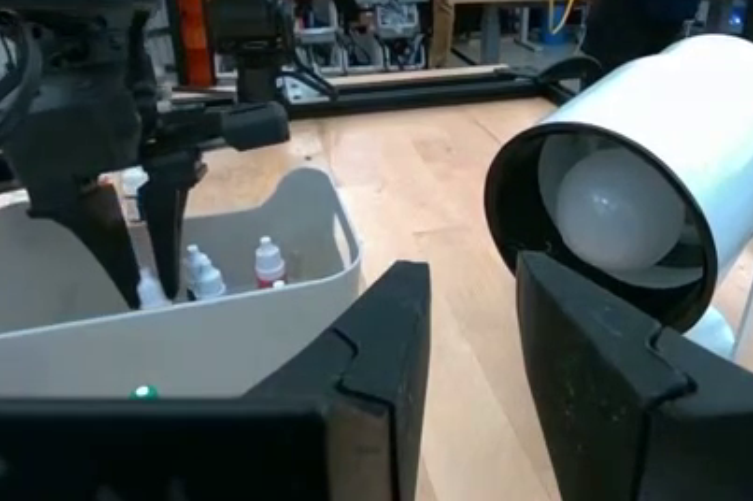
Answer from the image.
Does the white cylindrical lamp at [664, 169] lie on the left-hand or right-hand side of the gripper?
Right.

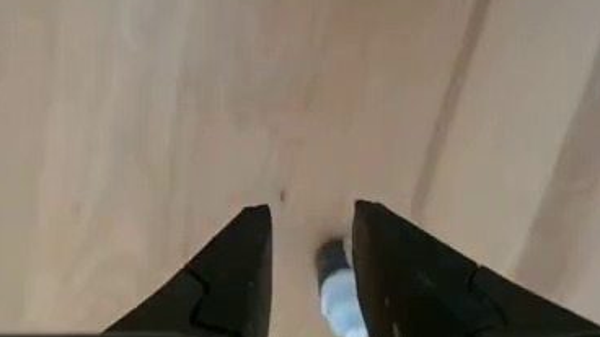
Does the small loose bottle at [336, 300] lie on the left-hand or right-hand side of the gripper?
Right.

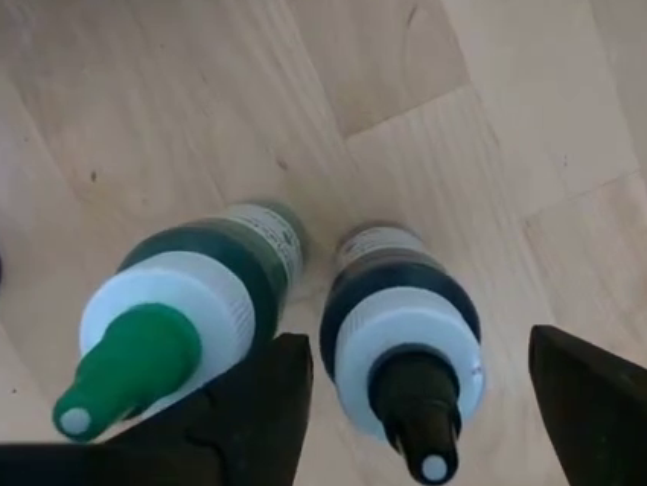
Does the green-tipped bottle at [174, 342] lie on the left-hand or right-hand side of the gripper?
Left.

